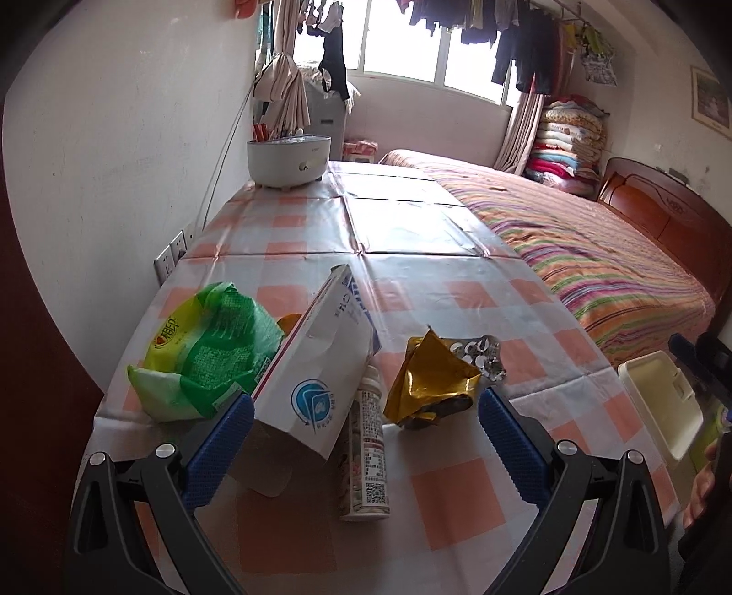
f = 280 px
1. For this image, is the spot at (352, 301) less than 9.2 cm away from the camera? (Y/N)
N.
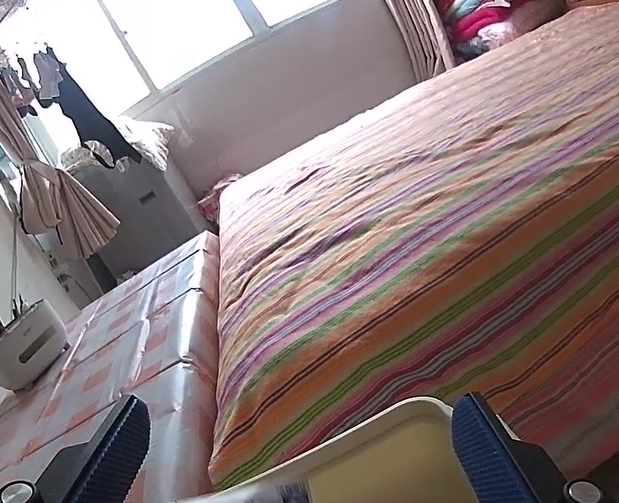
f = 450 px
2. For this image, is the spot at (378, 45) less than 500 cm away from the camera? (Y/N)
Y.
